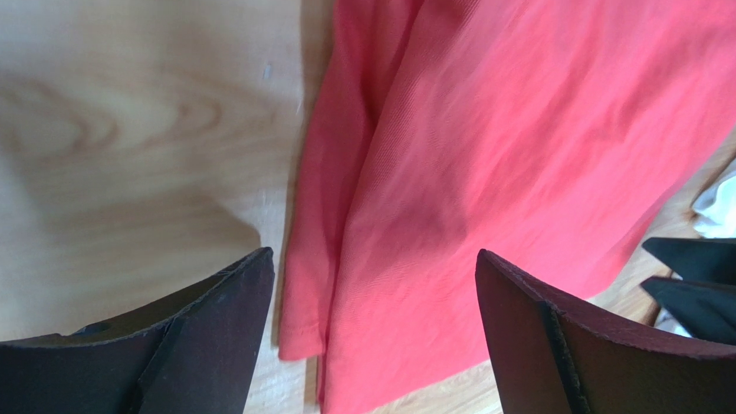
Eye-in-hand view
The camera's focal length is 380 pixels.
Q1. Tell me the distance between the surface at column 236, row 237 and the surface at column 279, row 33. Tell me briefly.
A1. 75 mm or so.

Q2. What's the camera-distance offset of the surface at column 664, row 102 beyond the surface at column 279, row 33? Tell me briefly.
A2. The gap is 128 mm.

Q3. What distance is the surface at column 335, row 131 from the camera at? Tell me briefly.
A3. That's 148 mm.

